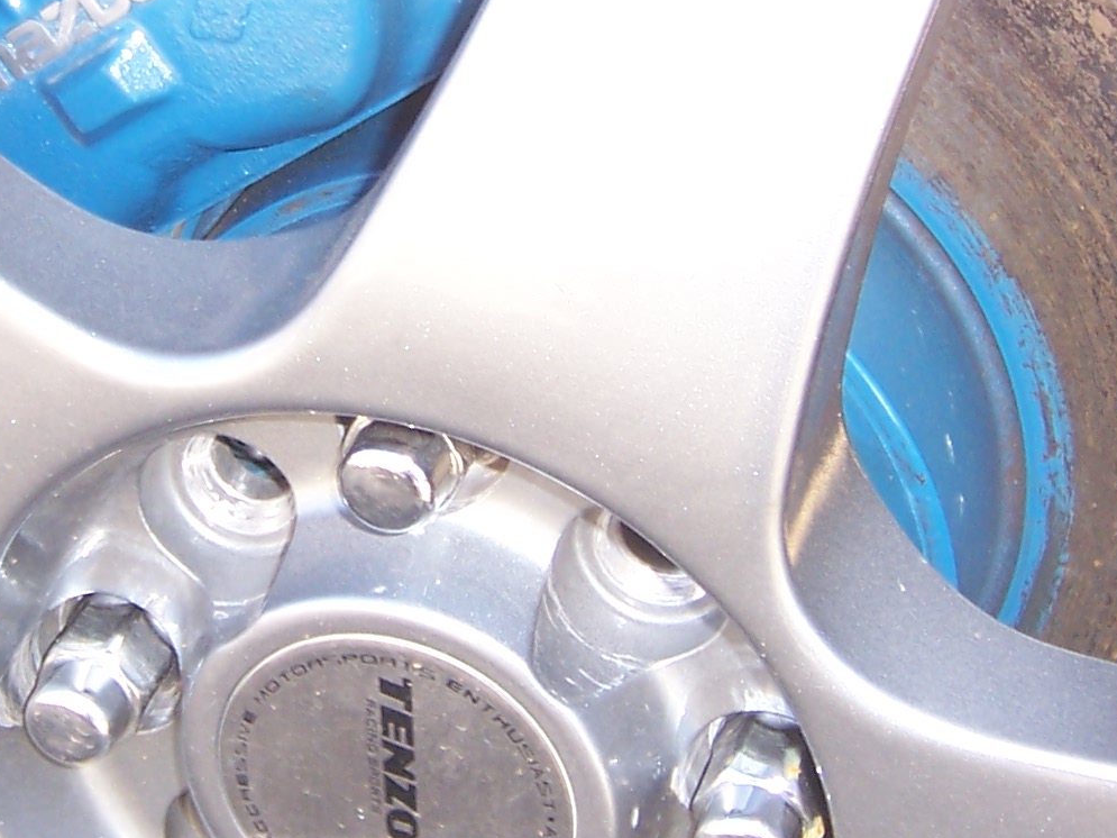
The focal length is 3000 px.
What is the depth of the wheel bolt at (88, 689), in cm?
52.4
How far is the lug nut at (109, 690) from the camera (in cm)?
52.4
